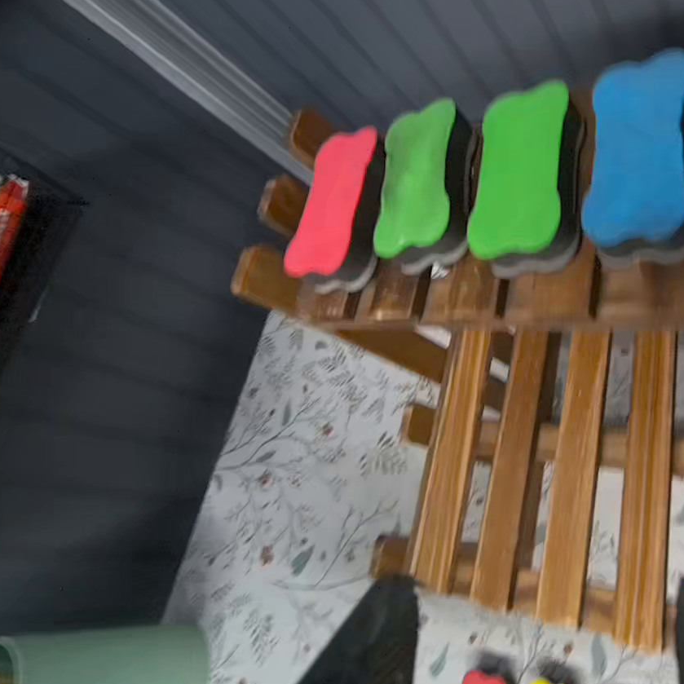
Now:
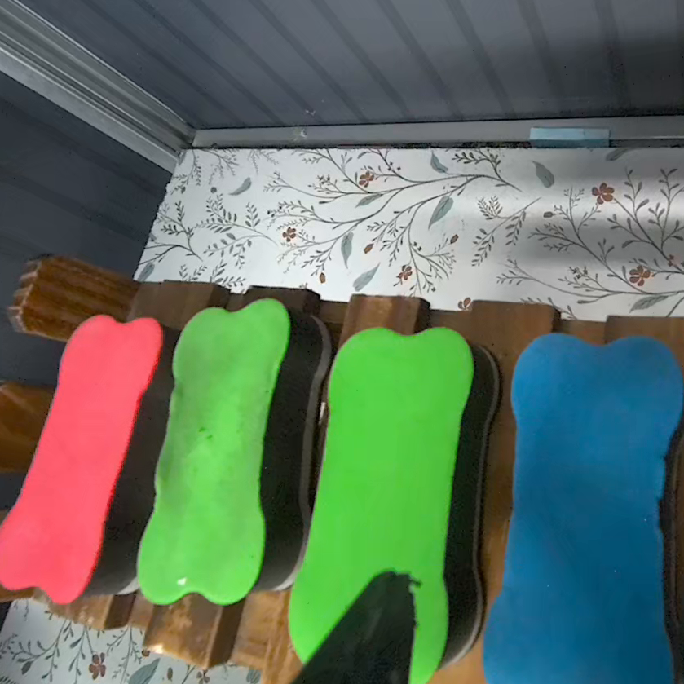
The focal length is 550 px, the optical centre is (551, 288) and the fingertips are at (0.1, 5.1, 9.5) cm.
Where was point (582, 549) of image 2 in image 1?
[636, 150]
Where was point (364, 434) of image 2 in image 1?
[505, 139]
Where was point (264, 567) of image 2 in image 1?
[449, 224]
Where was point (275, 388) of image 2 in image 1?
[449, 141]
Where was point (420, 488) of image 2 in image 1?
[540, 155]
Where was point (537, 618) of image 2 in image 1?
[611, 187]
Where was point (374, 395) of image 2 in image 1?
[510, 122]
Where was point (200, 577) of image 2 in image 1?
[411, 232]
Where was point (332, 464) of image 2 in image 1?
[487, 159]
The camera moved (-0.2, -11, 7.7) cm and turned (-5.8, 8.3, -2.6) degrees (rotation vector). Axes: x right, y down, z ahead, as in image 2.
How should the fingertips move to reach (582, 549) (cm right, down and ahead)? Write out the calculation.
In image 1: (636, 150)
Lens distortion: small
With the camera's turn undone = (636, 150) rotated by (5.8, -8.3, 2.6) degrees = (565, 94)
Parallax in y = 94 - 549 = -455 px
Pixels from centre = 94 - 288 = -194 px
Depth = (focal length * move down - pixels from centre * move ahead) / parallax = (550 * (-11) - (-194) * 7.7) / (-455) = (-6050 - (-1493.8)) / (-455) = -4556.2 / (-455) = 10.0 cm
Right of the camera ~ 0.6 cm
Down from the camera ~ 4.4 cm
From the fingertips = (right, down, depth) - fingertips = (0.6, 4.4, 10.0) - (0.1, 5.1, 9.5) = (0.5, -0.7, 0.5) cm
Between the fingers? maybe
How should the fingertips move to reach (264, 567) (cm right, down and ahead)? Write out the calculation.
In image 1: (449, 224)
Lens distortion: small
With the camera's turn undone = (449, 224) rotated by (5.8, -8.3, 2.6) degrees = (366, 156)
Parallax in y = 156 - 567 = -411 px
Pixels from centre = 156 - 288 = -132 px
Depth = (focal length * move down - pixels from centre * move ahead) / parallax = (550 * (-11) - (-132) * 7.7) / (-411) = (-6050 - (-1016.4)) / (-411) = -5033.6 / (-411) = 12.2 cm
Right of the camera ~ -6.4 cm
Down from the camera ~ 5.8 cm
From the fingertips = (right, down, depth) - fingertips = (-6.4, 5.8, 12.2) - (0.1, 5.1, 9.5) = (-6.5, 0.7, 2.7) cm
Between the fingers? no
